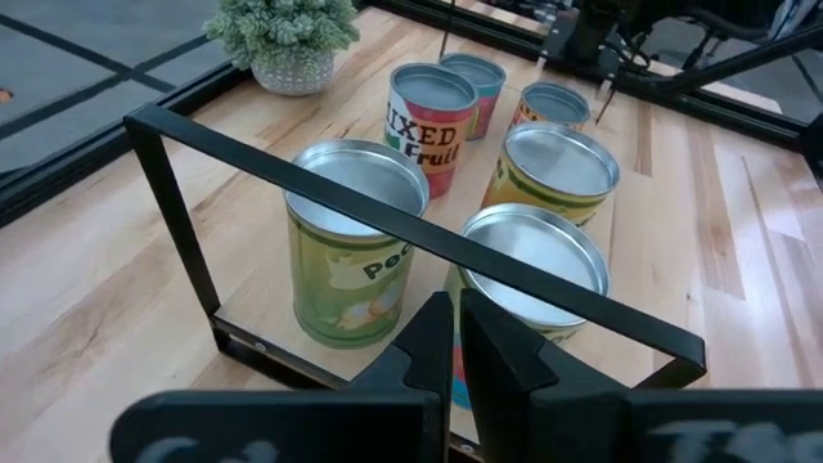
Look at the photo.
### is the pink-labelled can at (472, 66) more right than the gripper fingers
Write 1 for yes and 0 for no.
1

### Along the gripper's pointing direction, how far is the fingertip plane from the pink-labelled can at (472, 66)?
0.327 metres along the approach axis.

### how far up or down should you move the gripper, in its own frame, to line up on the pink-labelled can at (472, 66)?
Go 0.072 metres up.

